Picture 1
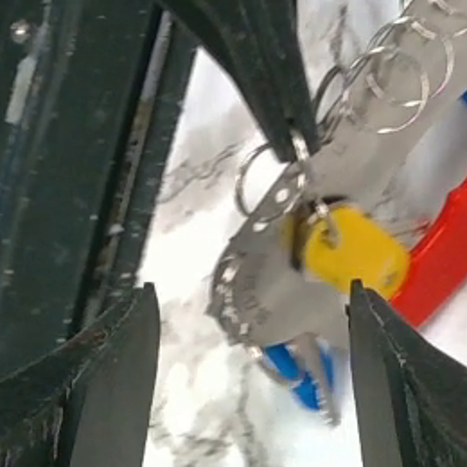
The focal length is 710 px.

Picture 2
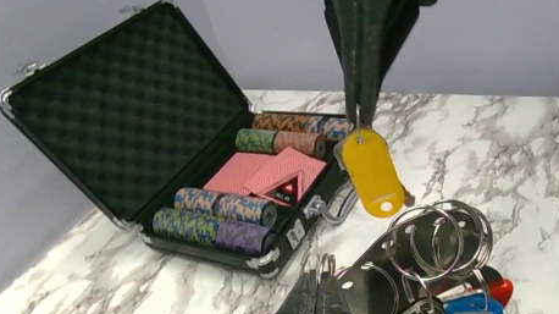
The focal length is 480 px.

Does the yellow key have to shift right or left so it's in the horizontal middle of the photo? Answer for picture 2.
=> Left
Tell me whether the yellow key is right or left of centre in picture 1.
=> Right
